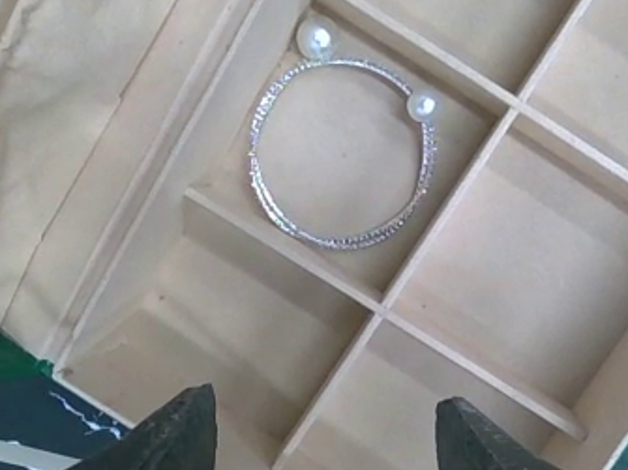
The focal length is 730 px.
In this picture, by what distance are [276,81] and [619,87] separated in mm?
122

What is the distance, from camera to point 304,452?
28.1cm

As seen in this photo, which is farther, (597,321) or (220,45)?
(597,321)

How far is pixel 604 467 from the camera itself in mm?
212

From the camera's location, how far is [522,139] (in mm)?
266

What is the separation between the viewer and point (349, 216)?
0.904ft

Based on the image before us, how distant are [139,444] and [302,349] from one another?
17.6cm

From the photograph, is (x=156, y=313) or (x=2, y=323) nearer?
(x=2, y=323)

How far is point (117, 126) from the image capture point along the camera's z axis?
0.231 m

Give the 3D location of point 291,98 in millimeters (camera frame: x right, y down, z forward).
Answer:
(-8, -50, 276)

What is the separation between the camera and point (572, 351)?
0.875 feet

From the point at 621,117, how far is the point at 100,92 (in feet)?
0.580

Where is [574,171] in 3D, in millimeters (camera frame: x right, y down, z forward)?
(94, -23, 264)

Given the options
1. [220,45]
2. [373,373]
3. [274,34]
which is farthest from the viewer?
[373,373]

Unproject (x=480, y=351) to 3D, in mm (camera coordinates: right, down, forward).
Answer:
(63, 44, 271)

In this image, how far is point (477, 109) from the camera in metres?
0.267

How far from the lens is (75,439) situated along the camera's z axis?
0.985 ft

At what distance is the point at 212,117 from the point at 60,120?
0.158ft

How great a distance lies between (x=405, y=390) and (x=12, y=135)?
0.533 ft

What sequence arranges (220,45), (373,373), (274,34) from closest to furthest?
(220,45) < (274,34) < (373,373)

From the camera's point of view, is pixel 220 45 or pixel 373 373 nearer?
pixel 220 45

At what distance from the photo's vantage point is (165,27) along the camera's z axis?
0.228 metres
